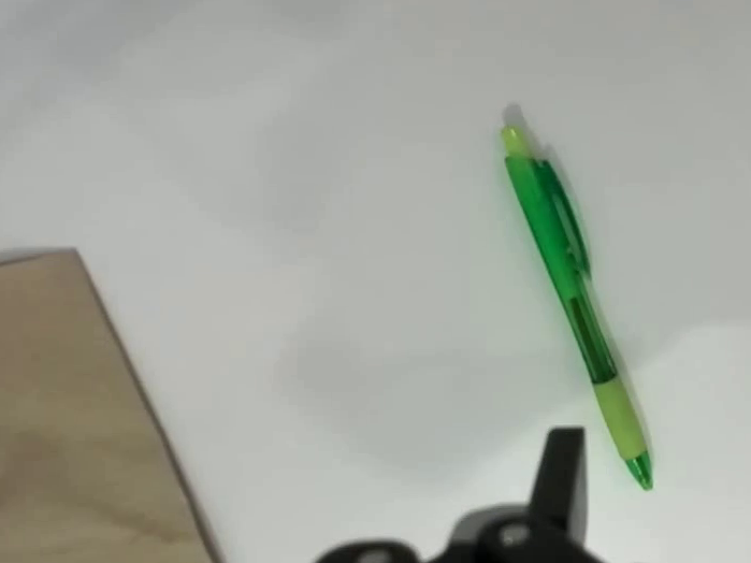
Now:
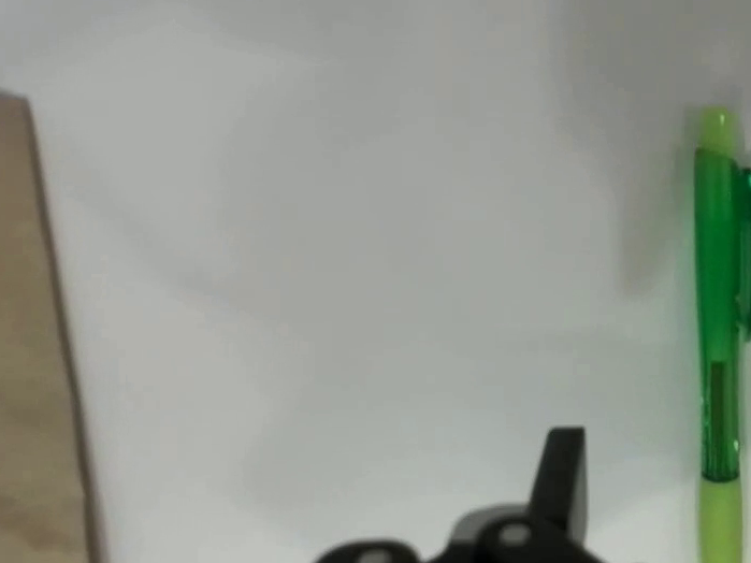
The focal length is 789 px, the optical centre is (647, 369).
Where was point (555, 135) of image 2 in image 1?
[411, 175]
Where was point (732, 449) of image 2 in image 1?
[606, 358]
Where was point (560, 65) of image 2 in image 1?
[397, 128]
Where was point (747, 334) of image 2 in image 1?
[587, 274]
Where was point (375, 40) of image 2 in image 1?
[275, 148]
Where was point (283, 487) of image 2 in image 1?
[313, 463]
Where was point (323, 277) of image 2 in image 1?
[293, 312]
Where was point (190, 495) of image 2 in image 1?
[256, 484]
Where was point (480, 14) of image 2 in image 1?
[335, 111]
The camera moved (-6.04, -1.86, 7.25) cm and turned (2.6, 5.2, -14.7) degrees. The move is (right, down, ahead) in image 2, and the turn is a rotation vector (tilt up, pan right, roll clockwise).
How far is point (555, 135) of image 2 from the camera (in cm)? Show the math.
Same point in image 1: (411, 175)
Lens distortion: small
With the camera's turn undone = (411, 175) rotated by (-2.6, -5.2, 14.7) degrees = (389, 144)
Shift in x = 389 − 555 = -166 px
Pixels from centre = 389 − 647 = -258 px
Depth = (focal length × move right − pixels from centre × move ahead) ÷ shift = (789 × (-6.04) − (-258) × 7.25) ÷ (-166) = (-4765.56 − (-1870.5)) ÷ (-166) = -2895.06 ÷ (-166) = 17.4 cm
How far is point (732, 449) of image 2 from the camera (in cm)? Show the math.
Same point in image 1: (606, 358)
Lens distortion: small
With the camera's turn undone = (606, 358) rotated by (-2.6, -5.2, 14.7) degrees = (534, 374)
Shift in x = 534 − 732 = -198 px
Pixels from centre = 534 − 647 = -113 px
Depth = (focal length × move right − pixels from centre × move ahead) ÷ shift = (789 × (-6.04) − (-113) × 7.25) ÷ (-198) = (-4765.56 − (-819.25)) ÷ (-198) = -3946.31 ÷ (-198) = 19.9 cm
